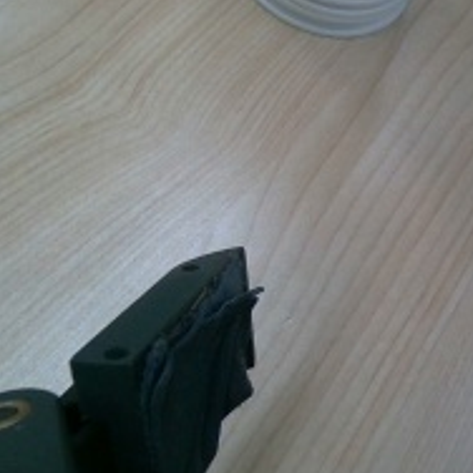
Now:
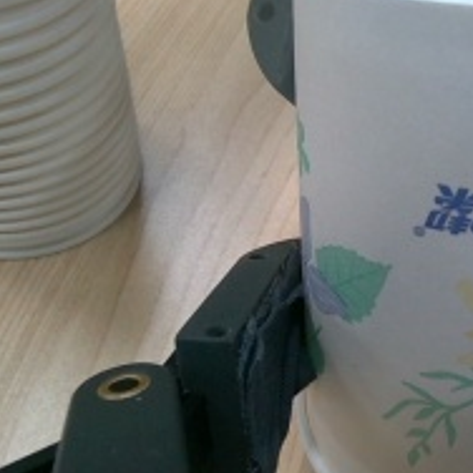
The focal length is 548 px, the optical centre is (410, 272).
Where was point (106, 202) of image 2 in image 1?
[386, 8]
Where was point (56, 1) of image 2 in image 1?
out of view
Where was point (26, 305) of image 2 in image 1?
[307, 68]
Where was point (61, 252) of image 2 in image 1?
[338, 39]
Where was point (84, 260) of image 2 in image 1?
[353, 50]
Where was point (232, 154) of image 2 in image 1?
out of view
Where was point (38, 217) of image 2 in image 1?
out of view
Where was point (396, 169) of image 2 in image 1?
out of view
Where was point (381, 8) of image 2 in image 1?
out of view
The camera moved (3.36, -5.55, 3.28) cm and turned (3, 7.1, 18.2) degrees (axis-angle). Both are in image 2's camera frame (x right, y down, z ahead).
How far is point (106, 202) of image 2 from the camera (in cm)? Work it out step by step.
In image 1: (386, 8)
Lens distortion: small
Corrected for the turn = (386, 8) rotated by (-3, -7.1, -18.2) degrees = (242, 68)
Parallax in x = 242 − 106 = 136 px
Pixels from centre = 242 − 410 = -168 px
Depth = (focal length × move right − pixels from centre × move ahead) / parallax = (548 × 3.36 − (-168) × 3.28) / 136 = (1841.28 − (-551.04)) / 136 = 2392.32 / 136 = 17.6 cm
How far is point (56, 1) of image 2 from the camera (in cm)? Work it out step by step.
In image 1: out of view, so can't triangulate
Depth ≈ 11.5 cm
